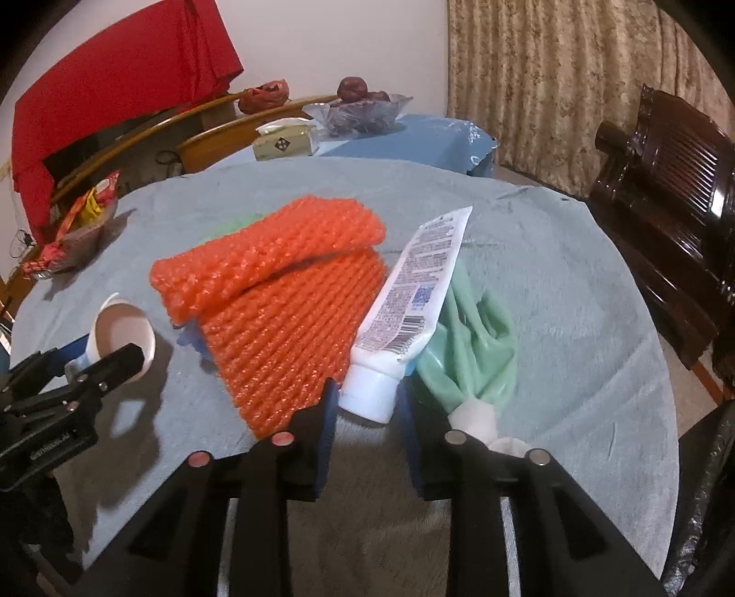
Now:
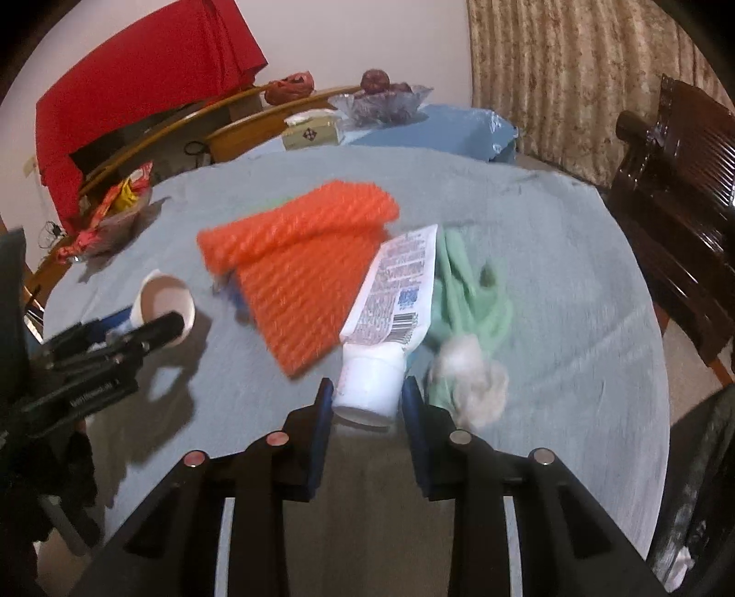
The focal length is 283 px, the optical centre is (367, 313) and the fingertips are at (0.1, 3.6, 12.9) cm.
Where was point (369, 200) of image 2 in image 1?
[352, 220]
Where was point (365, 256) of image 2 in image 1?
[349, 289]
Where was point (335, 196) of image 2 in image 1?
[312, 215]
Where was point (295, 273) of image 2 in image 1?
[269, 316]
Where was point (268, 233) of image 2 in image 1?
[236, 268]
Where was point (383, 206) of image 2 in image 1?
[368, 227]
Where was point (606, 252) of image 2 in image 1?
[607, 276]
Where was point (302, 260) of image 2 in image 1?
[278, 300]
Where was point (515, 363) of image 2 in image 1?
[522, 409]
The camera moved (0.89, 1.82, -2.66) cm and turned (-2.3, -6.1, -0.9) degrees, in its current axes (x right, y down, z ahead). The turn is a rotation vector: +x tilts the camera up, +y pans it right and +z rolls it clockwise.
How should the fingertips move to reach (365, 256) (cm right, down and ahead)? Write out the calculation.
Same point in image 1: (349, 289)
Lens distortion: too large to triangulate
Depth ~ 18.3 cm
Right of the camera = (x - centre x) * depth / focal length = (365 - 367) * 18.3 / 283 = -0.1 cm
Down from the camera = (y - centre y) * depth / focal length = (256 - 313) * 18.3 / 283 = -3.7 cm
From the fingertips = (right, down, depth) - fingertips = (-0.1, -3.7, 18.3) - (0.1, 3.6, 12.9) = (-0.2, -7.3, 5.4) cm
Is that point where the fingertips would close? no
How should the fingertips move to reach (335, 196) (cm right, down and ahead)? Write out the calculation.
Same point in image 1: (312, 215)
Lens distortion: small
With the camera's turn undone = (312, 215) rotated by (2.3, 6.1, 0.9) degrees = (344, 203)
Disparity in x = 344 - 335 = 9 px, too small to triangulate
Depth ~ 18.4 cm
Right of the camera ~ -2.3 cm
Down from the camera ~ -8.1 cm
From the fingertips = (right, down, depth) - fingertips = (-2.3, -8.1, 18.4) - (0.1, 3.6, 12.9) = (-2.4, -11.7, 5.5) cm
Is that point where the fingertips would close? no
